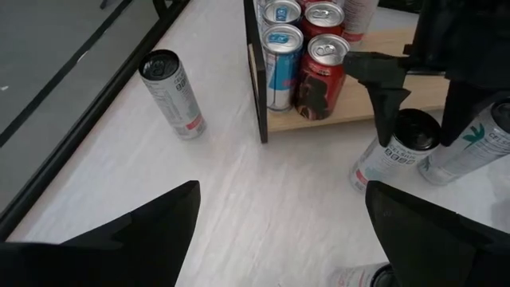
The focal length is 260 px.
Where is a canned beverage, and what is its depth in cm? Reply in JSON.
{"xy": [160, 68], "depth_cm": 33.1}
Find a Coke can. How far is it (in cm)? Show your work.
Pixel: (324, 15)
Opposite edges: (301, 24), (344, 16)
Size in pixels = √((344 − 301)² + (24 − 16)²) = 44 px
Real size ≈ 6.0 cm
Distance = focal length × real size / size in pixels = 260 × 6.0 / 44 = 35.5 cm
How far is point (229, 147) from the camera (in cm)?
44.9
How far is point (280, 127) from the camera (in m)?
0.41
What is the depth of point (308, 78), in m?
0.34
